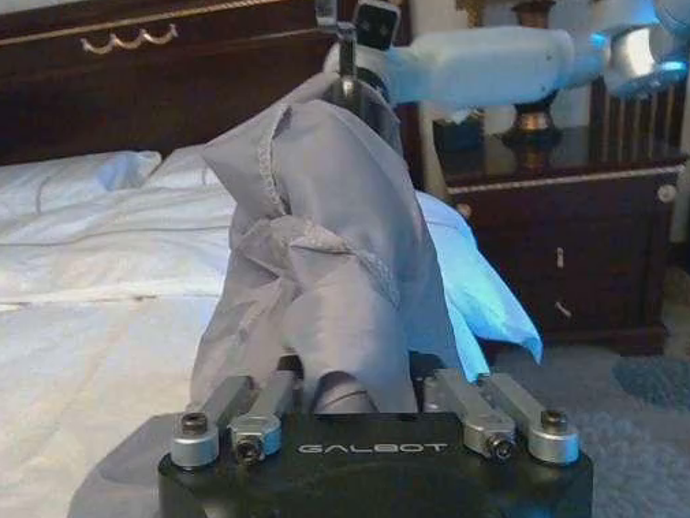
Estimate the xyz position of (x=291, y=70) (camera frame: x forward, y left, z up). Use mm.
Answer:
(1820, 183, 647)

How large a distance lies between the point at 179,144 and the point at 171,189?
61.5 centimetres

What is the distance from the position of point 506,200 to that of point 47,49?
5.352 feet

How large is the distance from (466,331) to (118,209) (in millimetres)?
888

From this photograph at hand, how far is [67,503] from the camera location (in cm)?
56.5

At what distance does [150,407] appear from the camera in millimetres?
682

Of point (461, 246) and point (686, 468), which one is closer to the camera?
point (461, 246)

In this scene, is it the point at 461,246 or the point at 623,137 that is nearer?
the point at 461,246

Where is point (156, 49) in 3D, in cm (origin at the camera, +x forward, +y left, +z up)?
(180.8, 65.0, 72.1)

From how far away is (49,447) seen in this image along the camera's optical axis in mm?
646

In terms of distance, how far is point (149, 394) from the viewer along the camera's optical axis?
0.70 metres

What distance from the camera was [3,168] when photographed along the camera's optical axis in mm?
1912

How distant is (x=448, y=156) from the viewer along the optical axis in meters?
1.67

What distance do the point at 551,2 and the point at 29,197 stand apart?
5.522 feet

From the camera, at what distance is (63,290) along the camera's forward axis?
0.99m

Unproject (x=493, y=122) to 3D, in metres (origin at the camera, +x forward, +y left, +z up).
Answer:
(1.871, -0.516, 0.475)

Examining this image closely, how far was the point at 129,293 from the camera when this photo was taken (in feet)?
3.14

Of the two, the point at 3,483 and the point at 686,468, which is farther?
the point at 686,468

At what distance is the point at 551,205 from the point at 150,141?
139.4 centimetres

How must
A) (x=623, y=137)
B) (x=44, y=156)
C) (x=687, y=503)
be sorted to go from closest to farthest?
1. (x=687, y=503)
2. (x=623, y=137)
3. (x=44, y=156)

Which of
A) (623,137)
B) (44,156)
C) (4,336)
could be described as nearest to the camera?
(4,336)

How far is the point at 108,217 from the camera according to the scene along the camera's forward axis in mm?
1227

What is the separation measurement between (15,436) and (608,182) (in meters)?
1.39
